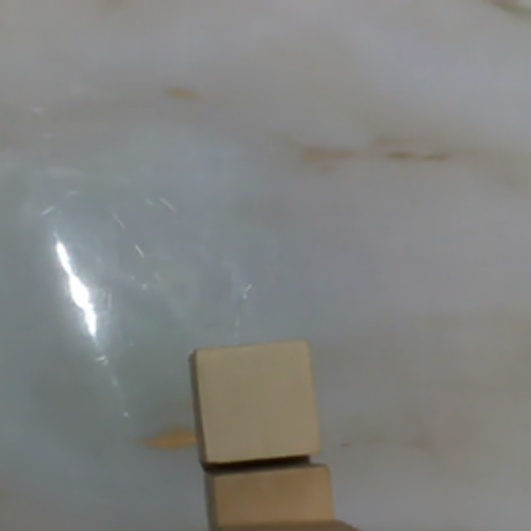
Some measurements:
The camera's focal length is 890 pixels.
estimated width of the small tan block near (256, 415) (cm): 3
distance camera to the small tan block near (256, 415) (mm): 227
